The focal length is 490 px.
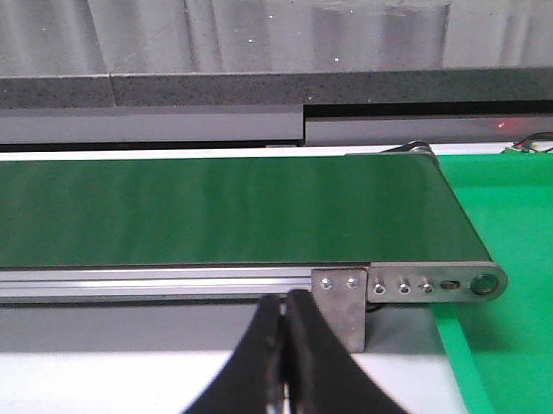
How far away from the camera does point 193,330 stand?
35.0cm

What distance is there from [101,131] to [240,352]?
1.881 ft

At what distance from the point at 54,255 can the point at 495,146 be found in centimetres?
49.9

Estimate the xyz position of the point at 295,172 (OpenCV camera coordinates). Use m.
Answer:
(0.016, -0.028, 0.397)

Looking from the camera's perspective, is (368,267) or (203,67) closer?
(368,267)

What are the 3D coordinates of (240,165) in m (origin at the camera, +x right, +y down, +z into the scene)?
(-0.031, -0.035, 0.412)

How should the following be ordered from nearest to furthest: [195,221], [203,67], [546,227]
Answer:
[195,221] → [546,227] → [203,67]

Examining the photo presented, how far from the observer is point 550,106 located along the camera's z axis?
58.9cm

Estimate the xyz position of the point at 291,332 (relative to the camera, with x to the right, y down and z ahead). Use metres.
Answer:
(0.003, 0.024, 0.093)

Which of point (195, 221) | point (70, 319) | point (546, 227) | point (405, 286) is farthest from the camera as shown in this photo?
point (546, 227)

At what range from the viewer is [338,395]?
0.237ft

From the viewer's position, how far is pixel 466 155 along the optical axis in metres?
0.501

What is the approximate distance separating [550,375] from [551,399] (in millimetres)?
18

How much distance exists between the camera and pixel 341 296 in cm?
30.2

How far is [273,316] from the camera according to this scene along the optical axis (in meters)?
0.099

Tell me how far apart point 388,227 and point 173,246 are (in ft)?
0.463

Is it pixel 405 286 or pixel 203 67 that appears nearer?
pixel 405 286

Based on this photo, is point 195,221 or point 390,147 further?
point 390,147

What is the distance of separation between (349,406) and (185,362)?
0.275 meters

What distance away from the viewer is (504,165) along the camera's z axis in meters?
0.490

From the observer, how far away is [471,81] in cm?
55.0

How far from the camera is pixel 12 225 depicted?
34.1 centimetres

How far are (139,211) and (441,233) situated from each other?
20.8 cm
